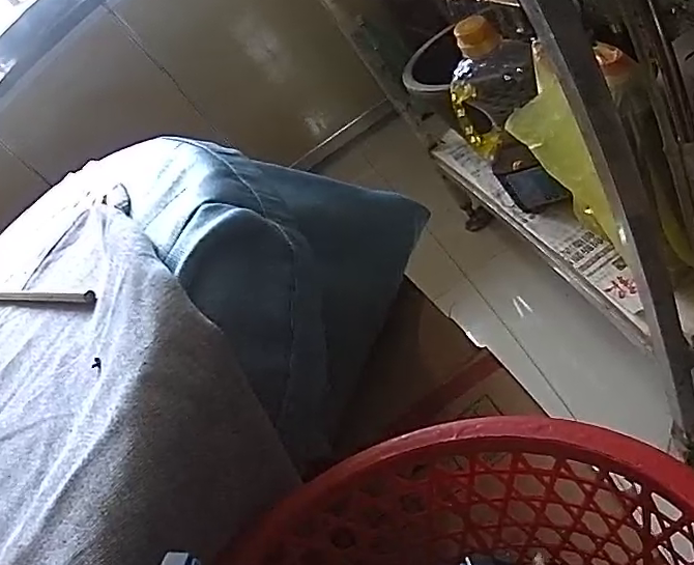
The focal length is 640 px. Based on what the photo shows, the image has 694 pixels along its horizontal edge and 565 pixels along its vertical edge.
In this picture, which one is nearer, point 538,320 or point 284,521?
point 284,521

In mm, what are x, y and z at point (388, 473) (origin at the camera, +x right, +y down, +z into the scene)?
(17, 74, 240)

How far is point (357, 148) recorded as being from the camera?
1708 mm

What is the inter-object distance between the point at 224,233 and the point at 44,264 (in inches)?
10.89

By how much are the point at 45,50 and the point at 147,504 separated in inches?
59.96

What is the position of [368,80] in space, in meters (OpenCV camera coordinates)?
(0.058, -0.538, 1.634)

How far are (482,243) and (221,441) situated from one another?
0.987 metres

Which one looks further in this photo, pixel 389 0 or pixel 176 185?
pixel 389 0

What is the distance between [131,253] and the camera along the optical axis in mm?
320

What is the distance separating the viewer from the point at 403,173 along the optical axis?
58.68 inches

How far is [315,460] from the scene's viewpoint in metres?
0.313

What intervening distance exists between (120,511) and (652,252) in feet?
1.521

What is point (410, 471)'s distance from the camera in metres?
0.240

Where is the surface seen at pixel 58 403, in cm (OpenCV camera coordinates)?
(-15.5, 6.1, 31.4)

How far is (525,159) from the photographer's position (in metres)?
0.782

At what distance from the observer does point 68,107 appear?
147.4cm

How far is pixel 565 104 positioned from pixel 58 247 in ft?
1.571

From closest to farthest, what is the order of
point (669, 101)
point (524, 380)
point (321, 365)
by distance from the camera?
1. point (321, 365)
2. point (669, 101)
3. point (524, 380)

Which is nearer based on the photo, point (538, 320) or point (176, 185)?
point (176, 185)

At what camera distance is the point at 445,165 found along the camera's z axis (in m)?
1.077

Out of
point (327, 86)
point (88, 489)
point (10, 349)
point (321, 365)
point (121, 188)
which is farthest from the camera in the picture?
point (327, 86)

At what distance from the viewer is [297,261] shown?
35.2 centimetres

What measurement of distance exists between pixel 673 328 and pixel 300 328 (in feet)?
1.343
